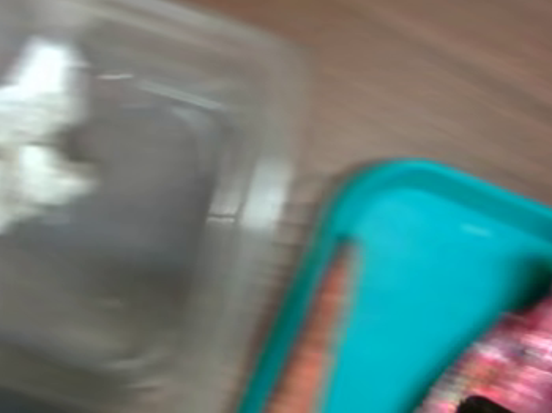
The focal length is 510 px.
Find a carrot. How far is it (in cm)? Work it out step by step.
Position in the image: (292, 409)
Opposite edges: (291, 348), (333, 362)
Size in pixels = √((333 - 291)² + (362 - 348)²) = 44 px
Physical size ≈ 2.3 cm
Depth = focal length · physical size / size in pixels = 510 · 2.3 / 44 = 26.7 cm
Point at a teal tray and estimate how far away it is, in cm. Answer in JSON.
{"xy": [461, 243], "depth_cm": 28.4}
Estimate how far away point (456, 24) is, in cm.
27.8
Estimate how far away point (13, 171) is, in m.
0.28
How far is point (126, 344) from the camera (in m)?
0.29
